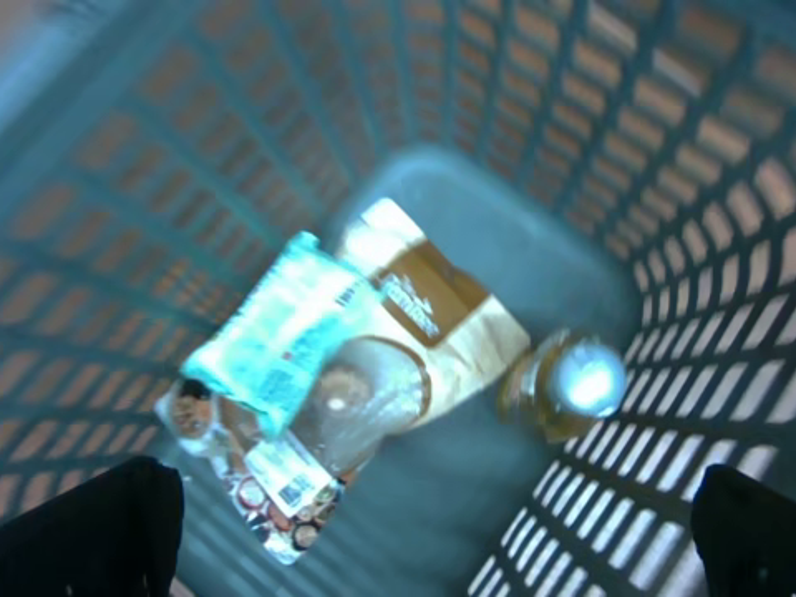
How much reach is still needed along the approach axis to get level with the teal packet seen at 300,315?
About 24.3 centimeters.
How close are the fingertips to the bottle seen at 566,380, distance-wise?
About 14.5 centimeters.
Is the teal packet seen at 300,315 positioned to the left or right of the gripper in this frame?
Left.
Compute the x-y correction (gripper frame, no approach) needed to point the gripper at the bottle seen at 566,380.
Right by 5.8 centimeters; down by 5.9 centimeters.
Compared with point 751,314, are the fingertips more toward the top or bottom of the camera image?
Bottom.
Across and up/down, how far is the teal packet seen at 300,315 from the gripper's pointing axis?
Left by 8.5 centimeters; down by 9.3 centimeters.
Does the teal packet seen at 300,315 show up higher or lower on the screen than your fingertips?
Higher.
